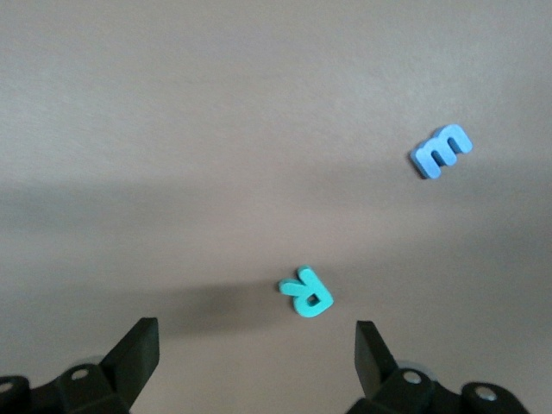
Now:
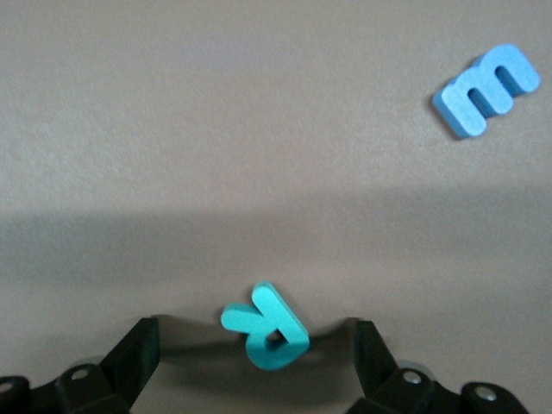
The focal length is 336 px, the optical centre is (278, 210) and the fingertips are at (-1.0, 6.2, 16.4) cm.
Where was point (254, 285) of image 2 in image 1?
[298, 267]
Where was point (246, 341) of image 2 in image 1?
[295, 300]
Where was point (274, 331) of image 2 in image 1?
[312, 295]
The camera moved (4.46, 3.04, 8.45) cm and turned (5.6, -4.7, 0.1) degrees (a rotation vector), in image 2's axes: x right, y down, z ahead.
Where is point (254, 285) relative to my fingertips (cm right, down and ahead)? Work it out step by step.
In image 1: (298, 267)
Lens distortion: small
Without the rotation = (298, 267) rotated by (-5.6, 4.7, -0.1) degrees = (327, 302)
Disparity in x = 327 − 254 = 73 px
Pixels from centre = 327 − 278 = 49 px
Depth = (focal length × move right − pixels from centre × move ahead) ÷ disparity = (336 × 4.46 − 49 × 8.45) ÷ 73 = (1498.56 − 414.05) ÷ 73 = 1084.51 ÷ 73 = 14.9 cm
Right of the camera = (x − centre x) × depth ÷ focal length = (254 − 278) × 14.9 ÷ 336 = -1.1 cm
Down from the camera = (y − centre y) × depth ÷ focal length = (285 − 210) × 14.9 ÷ 336 = 3.3 cm
Offset = (right, down, depth) − fingertips = (-1.1, 3.3, 14.9) − (-1.0, 6.2, 16.4) = (-0.1, -2.9, -1.5) cm
Is that point where the fingertips would close? no
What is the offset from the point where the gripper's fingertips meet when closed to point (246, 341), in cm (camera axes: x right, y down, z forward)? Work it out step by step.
In image 1: (295, 300)
Lens distortion: small
Without the rotation = (295, 300) rotated by (-5.6, 4.7, -0.1) degrees = (324, 337)
Disparity in x = 324 − 246 = 78 px
Pixels from centre = 324 − 278 = 46 px
Depth = (focal length × move right − pixels from centre × move ahead) ÷ disparity = (336 × 4.46 − 46 × 8.45) ÷ 78 = (1498.56 − 388.7) ÷ 78 = 1109.86 ÷ 78 = 14.2 cm
Right of the camera = (x − centre x) × depth ÷ focal length = (246 − 278) × 14.2 ÷ 336 = -1.4 cm
Down from the camera = (y − centre y) × depth ÷ focal length = (341 − 210) × 14.2 ÷ 336 = 5.5 cm
Offset = (right, down, depth) − fingertips = (-1.4, 5.5, 14.2) − (-1.0, 6.2, 16.4) = (-0.4, -0.7, -2.2) cm
Is that point where the fingertips would close? yes
